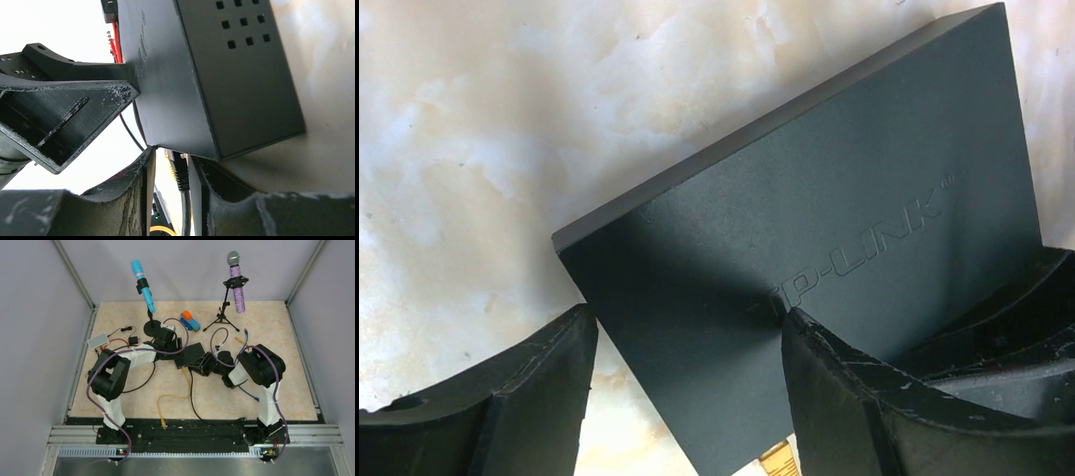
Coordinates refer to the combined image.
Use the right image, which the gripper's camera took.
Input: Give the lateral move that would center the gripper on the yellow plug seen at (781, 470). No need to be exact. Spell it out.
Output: four centimetres right
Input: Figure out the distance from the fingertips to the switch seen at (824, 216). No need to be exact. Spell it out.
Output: five centimetres
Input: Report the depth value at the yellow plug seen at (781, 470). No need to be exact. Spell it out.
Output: eighteen centimetres
